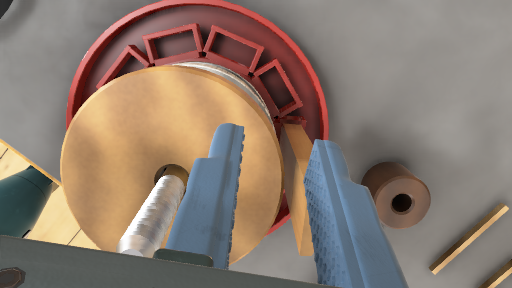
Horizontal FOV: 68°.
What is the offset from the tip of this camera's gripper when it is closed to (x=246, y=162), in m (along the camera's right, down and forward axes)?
(-0.013, 0.007, 0.073)

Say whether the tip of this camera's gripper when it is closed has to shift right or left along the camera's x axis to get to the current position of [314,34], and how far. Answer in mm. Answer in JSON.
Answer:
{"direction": "right", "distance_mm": 45}

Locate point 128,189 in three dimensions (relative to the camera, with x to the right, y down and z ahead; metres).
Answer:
(-0.076, 0.027, 0.229)

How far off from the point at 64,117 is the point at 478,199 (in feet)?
1.36

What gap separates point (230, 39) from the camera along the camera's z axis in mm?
330

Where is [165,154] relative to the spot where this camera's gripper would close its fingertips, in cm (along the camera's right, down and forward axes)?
(-6.0, 0.2, 7.1)

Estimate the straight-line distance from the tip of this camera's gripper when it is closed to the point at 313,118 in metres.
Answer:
0.20

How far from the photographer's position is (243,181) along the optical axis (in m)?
0.23

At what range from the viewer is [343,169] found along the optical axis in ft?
0.43

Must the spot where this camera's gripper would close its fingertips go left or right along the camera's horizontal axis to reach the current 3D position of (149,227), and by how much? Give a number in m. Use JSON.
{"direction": "left", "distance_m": 0.052}

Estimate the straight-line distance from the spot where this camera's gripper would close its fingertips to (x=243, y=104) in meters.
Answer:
0.07

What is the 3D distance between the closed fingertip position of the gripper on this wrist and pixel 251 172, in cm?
7.6

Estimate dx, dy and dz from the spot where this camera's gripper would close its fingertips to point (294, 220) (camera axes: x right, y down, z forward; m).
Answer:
(0.015, 0.040, 0.068)

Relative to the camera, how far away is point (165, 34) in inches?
12.25

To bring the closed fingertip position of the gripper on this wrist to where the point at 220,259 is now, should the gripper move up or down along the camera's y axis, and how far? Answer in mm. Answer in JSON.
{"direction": "down", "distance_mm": 22}

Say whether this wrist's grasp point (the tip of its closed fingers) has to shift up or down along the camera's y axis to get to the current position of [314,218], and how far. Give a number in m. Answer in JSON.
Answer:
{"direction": "down", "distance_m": 0.021}

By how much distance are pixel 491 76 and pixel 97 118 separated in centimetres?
34.2

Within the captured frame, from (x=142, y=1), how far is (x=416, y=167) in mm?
301

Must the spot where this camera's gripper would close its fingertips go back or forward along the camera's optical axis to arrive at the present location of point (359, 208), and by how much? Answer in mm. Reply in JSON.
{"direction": "back", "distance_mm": 42}

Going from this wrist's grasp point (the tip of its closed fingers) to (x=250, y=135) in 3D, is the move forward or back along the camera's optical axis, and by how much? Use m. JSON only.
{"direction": "forward", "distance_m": 0.068}
